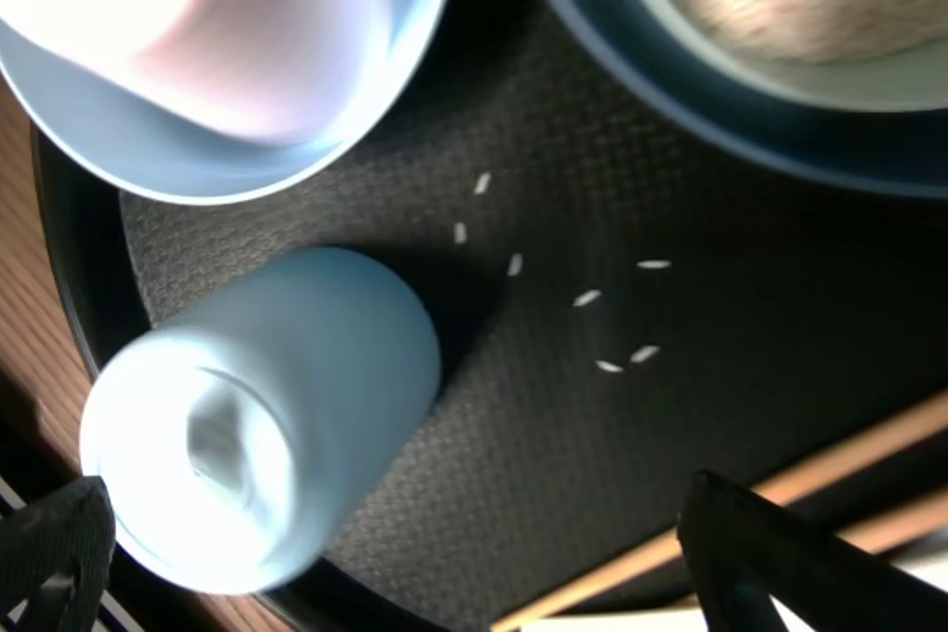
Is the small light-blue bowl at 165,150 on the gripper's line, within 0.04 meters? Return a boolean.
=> False
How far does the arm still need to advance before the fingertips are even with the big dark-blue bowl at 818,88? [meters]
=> 0.080 meters.
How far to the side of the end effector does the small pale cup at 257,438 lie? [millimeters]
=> Left 25 millimeters.
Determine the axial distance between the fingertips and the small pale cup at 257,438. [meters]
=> 0.016 meters.
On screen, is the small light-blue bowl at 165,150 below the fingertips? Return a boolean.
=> False.
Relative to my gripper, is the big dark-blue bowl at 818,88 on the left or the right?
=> Right.
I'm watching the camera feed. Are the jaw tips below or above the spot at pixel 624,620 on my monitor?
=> Above.
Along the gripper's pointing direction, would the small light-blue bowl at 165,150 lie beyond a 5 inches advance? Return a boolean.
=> False
